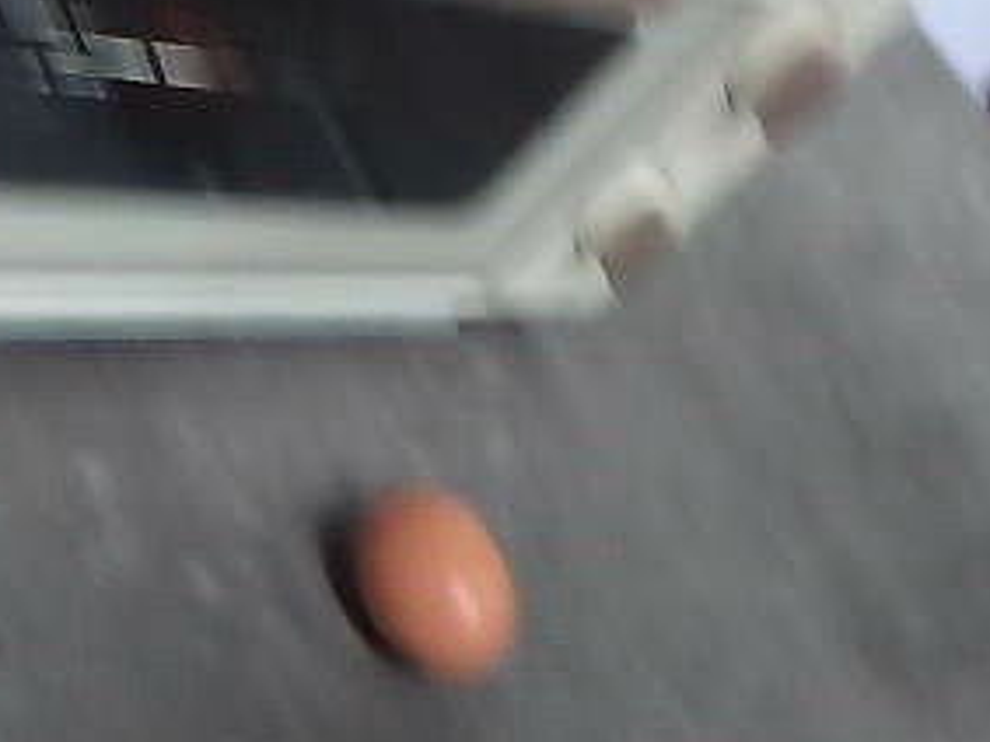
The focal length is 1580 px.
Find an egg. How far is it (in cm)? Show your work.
Pixel: (432, 579)
Endpoints: (389, 495), (480, 677)
Size in pixels = sqrt((480 - 389)^2 + (677 - 495)^2) = 203 px
Real size ≈ 6.1 cm
Distance from the camera = focal length * real size / size in pixels = 1580 * 6.1 / 203 = 47.5 cm
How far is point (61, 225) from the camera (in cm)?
42.8
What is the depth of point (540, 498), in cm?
56.1
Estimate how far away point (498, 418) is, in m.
0.58
